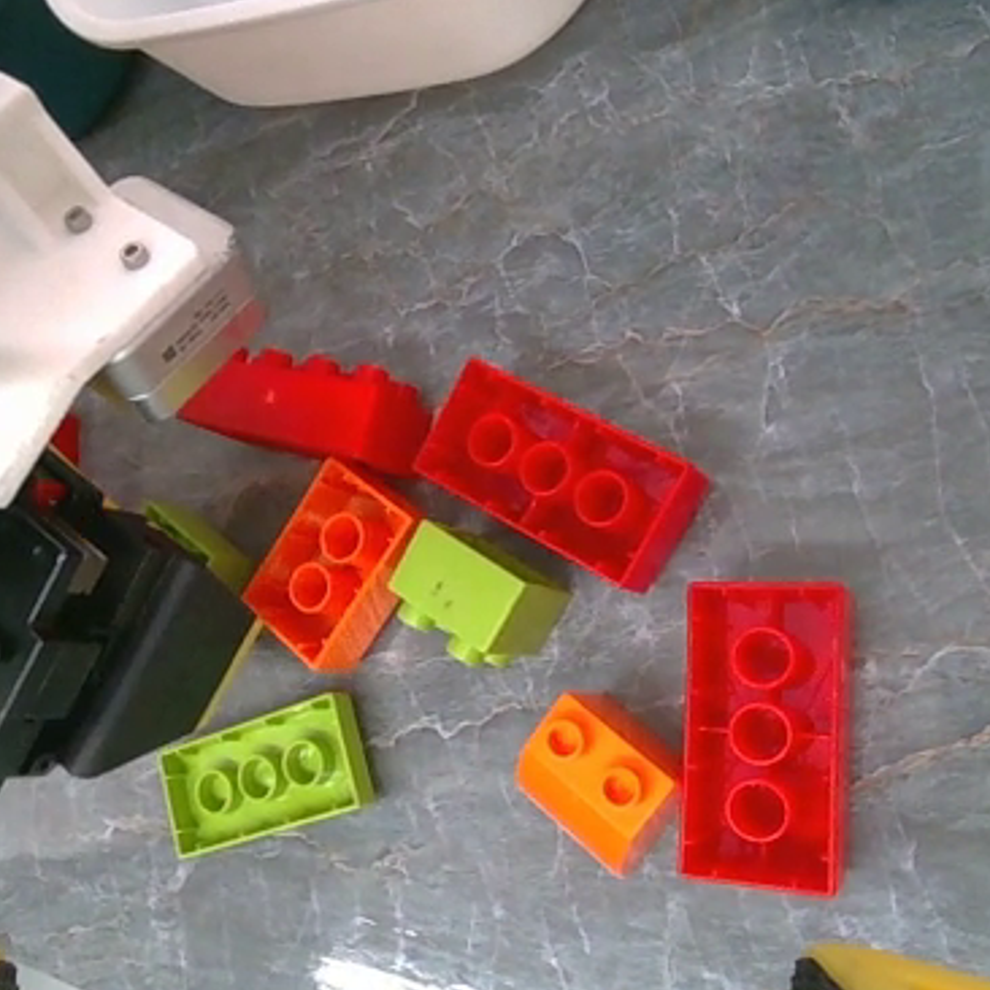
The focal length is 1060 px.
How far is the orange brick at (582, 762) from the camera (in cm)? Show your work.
True span ≈ 3.4 cm
Edge pixels: (539, 724), (659, 829)
Apparent span = √((659 - 539)² + (829 - 724)²) = 159 px
Distance from the camera = focal length × true span / apparent span = 1060 × 3.4 / 159 = 22.7 cm
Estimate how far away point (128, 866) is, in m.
0.330
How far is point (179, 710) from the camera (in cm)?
26.2
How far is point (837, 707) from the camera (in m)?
0.213
